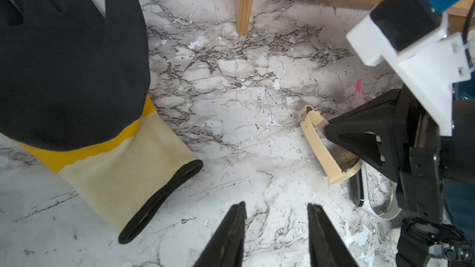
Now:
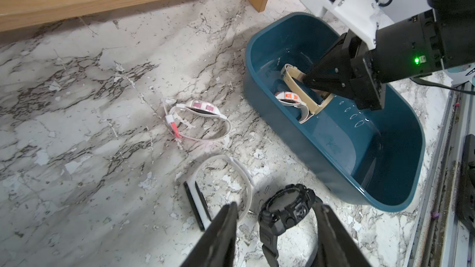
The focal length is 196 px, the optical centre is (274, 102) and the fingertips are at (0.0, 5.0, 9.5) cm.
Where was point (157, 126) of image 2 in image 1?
[342, 102]
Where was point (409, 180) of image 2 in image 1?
out of view
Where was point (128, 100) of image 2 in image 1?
[329, 72]
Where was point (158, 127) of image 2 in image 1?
[342, 103]
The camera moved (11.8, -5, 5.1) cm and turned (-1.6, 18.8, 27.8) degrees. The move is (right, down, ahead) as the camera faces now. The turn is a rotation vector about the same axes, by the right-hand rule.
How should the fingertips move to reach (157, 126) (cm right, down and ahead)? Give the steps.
Same point in image 1: (342, 102)
Lens distortion: small
Without the rotation = (342, 102) rotated by (1.6, -18.8, -27.8) degrees = (269, 82)
Parallax in x = 269 - 157 = 112 px
Pixels from centre = 269 - 274 = -5 px
Depth = (focal length * move right - pixels from centre * move ahead) / parallax = (196 * 11.8 - (-5) * 5.1) / 112 = (2312.8 - (-25.5)) / 112 = 2338.3 / 112 = 20.9 cm
Right of the camera ~ -12.5 cm
Down from the camera ~ 2.4 cm
From the fingertips = (right, down, depth) - fingertips = (-12.5, 2.4, 20.9) - (0.0, 5.0, 9.5) = (-12.5, -2.6, 11.4) cm
Would closing now pinch that exact spot? no
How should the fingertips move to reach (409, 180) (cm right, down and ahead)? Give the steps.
Same point in image 1: out of view, so can't triangulate
Estimated depth ~ 22.7 cm
Right of the camera ~ 15.5 cm
Down from the camera ~ 8.4 cm
From the fingertips = (right, down, depth) - fingertips = (15.5, 8.4, 22.7) - (0.0, 5.0, 9.5) = (15.5, 3.4, 13.2) cm
Would closing now pinch that exact spot? no
